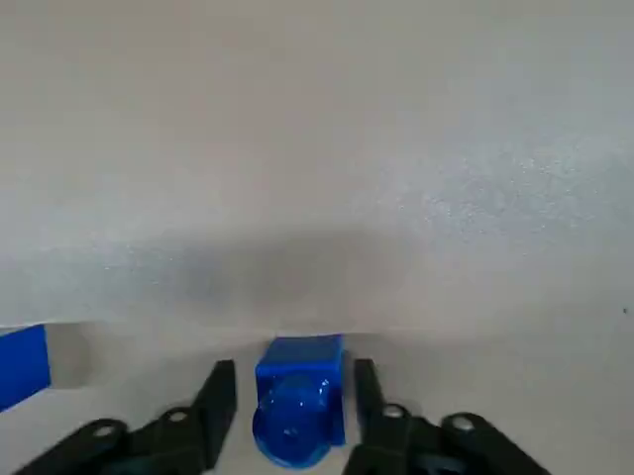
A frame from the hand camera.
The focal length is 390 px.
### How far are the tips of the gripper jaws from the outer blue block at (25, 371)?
approx. 5.0 inches

